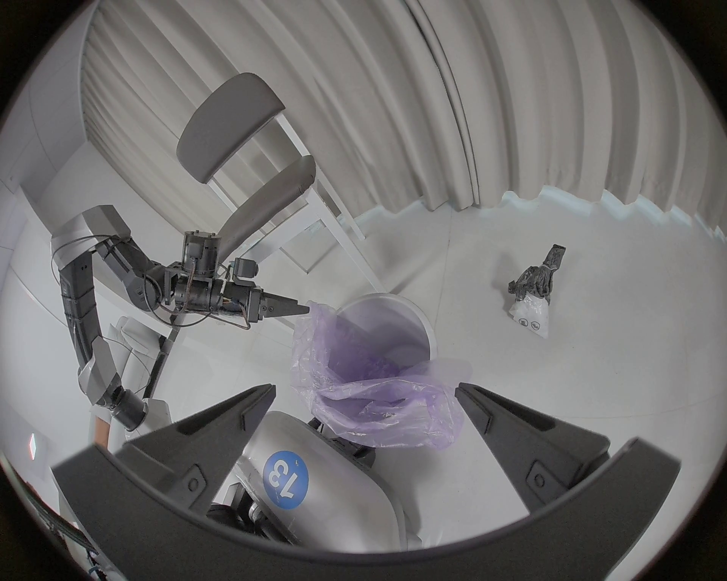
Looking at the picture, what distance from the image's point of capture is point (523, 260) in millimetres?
476

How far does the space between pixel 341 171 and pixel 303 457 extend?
3.232 feet

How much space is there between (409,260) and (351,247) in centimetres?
29.7

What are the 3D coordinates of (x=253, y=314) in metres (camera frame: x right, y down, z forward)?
(-0.162, 0.035, 0.269)

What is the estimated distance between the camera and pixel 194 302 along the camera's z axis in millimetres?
229

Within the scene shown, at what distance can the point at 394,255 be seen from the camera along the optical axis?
0.740 metres

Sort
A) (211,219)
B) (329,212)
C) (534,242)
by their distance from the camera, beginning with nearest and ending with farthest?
(329,212) < (534,242) < (211,219)

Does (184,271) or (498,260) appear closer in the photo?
(184,271)

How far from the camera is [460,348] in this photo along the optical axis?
45.1cm

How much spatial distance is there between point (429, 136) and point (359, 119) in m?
0.250

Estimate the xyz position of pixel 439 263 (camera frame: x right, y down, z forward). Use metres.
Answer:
(0.256, -0.089, 0.621)

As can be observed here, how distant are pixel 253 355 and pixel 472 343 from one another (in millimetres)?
902

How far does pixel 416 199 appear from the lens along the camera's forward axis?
840 mm

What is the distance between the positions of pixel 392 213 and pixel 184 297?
0.877 meters

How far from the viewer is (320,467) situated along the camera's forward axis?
228 millimetres

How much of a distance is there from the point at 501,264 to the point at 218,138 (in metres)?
0.979

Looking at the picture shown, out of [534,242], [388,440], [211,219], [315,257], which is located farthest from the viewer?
[211,219]

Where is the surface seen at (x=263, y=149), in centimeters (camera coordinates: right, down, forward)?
(-45.9, -65.8, 73.5)

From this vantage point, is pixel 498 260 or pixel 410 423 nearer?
pixel 410 423

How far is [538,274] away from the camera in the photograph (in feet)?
0.988

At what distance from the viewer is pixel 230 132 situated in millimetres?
445

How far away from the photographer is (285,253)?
0.865m

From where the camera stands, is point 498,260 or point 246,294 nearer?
point 246,294
